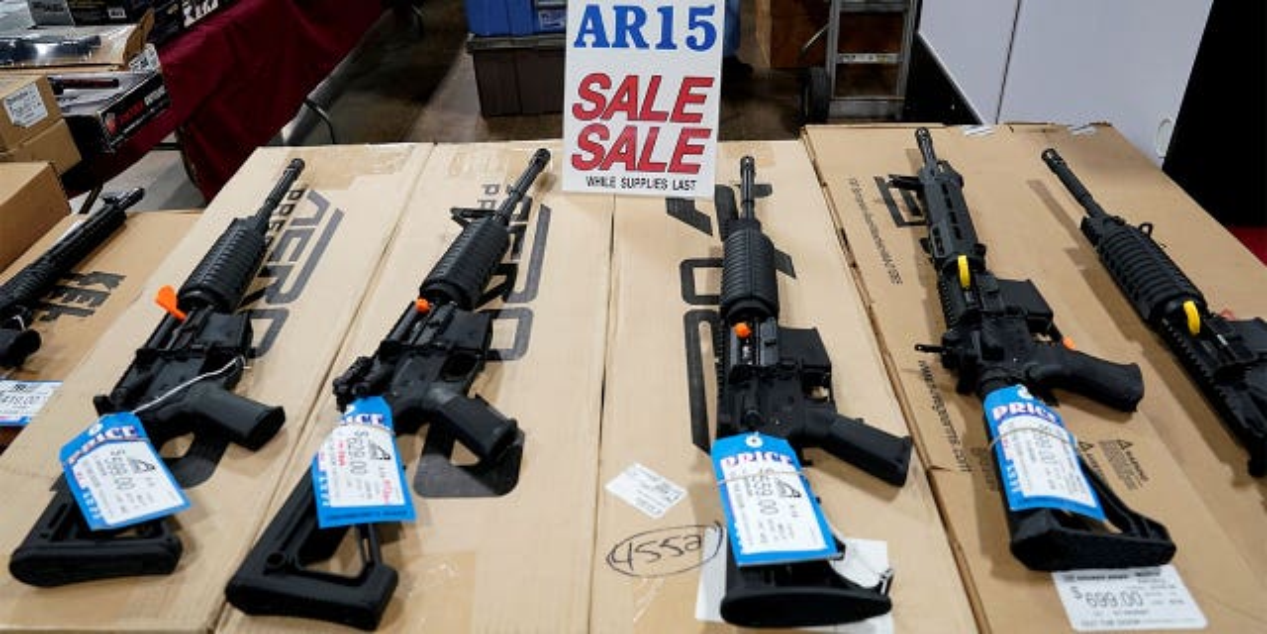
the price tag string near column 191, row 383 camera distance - 39.9 inches.
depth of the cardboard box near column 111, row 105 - 63.0 inches.
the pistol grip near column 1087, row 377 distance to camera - 37.8 inches.
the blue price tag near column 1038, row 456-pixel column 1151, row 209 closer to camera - The blue price tag near column 1038, row 456.
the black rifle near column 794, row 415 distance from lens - 36.7 inches.
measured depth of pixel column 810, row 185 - 54.4 inches.
